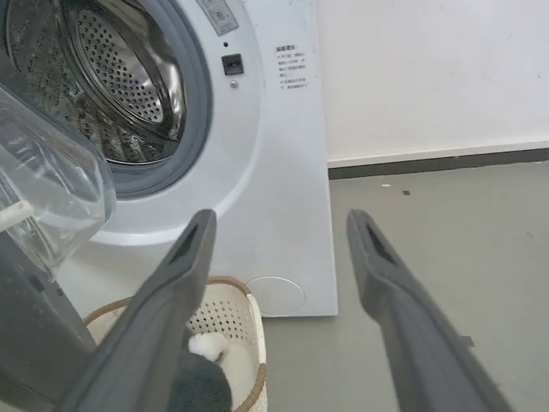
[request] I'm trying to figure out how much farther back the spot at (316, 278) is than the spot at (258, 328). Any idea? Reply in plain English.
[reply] That's about 105 mm.
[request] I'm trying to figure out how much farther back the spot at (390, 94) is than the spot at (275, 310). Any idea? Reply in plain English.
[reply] That's about 251 mm.
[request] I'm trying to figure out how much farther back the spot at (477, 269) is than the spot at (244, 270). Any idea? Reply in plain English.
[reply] That's about 123 mm.
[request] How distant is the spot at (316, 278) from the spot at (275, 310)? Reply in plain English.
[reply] Best guess: 116 mm.
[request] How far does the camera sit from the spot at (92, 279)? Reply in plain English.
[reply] Close to 610 mm.
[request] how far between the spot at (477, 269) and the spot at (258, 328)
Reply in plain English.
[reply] I get 503 mm.
